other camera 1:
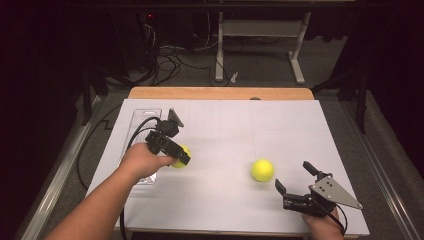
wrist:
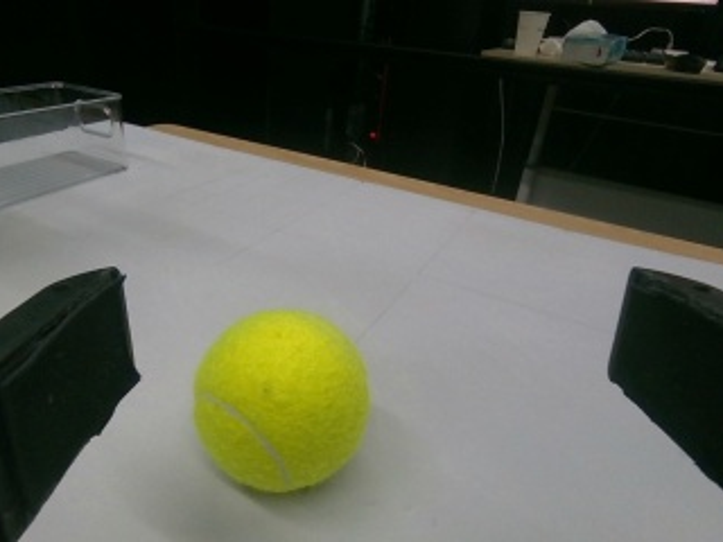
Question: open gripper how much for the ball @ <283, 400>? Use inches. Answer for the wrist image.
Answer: My estimate is 2.4 in.

